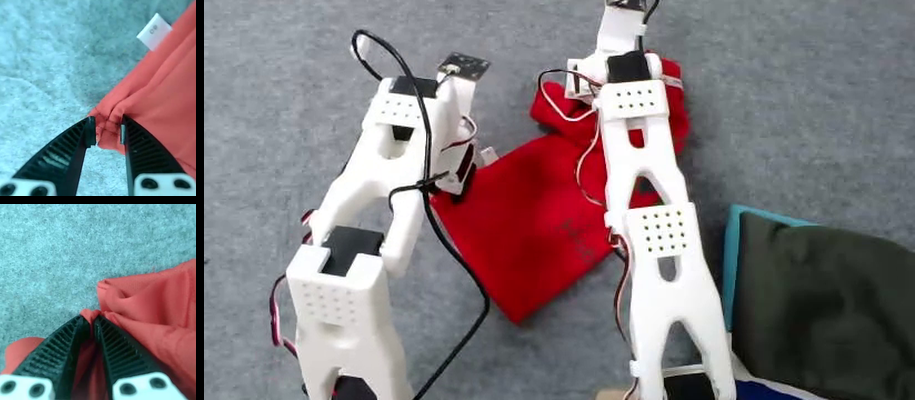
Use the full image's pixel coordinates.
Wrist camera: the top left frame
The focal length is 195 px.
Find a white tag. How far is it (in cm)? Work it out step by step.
Position in the image: (154, 31)
Edges: (146, 25), (163, 39)
Size in pixels = √((163 - 146)² + (39 - 25)²) = 22 px
Physical size ≈ 1.3 cm
Depth = focal length · physical size / size in pixels = 195 · 1.3 / 22 = 11.5 cm
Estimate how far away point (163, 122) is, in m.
0.130
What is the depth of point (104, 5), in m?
0.102
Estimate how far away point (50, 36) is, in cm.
10.9
